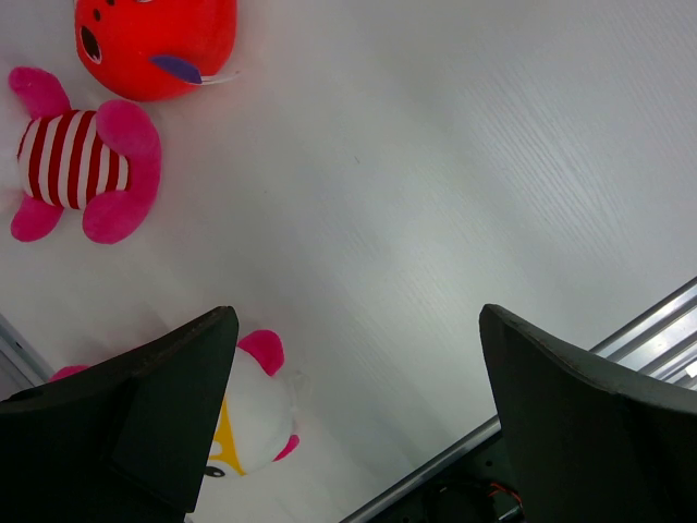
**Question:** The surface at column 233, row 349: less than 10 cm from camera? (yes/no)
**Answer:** no

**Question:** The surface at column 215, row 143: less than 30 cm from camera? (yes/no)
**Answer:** no

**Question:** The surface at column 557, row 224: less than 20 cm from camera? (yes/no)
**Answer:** no

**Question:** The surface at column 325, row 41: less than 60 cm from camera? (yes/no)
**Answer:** yes

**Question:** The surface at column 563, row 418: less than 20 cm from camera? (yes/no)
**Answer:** yes

